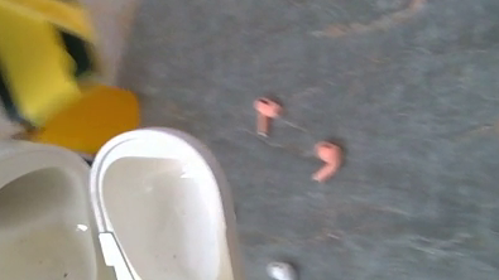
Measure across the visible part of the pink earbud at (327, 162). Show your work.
True span: about 3.0 cm
Edge pixels: (326, 180), (329, 142)
Apparent span = sqrt((329 - 326)^2 + (180 - 142)^2) = 38 px
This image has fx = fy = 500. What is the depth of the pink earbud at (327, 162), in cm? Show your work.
Distance = focal length * true span / apparent span = 500 * 3.0 / 38 = 39.5 cm
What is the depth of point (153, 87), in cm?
61.6
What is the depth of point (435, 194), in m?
0.316
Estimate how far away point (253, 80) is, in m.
0.470
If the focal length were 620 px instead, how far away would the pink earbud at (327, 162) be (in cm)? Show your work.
Distance = focal length * true span / apparent span = 620 * 3.0 / 38 = 48.9 cm
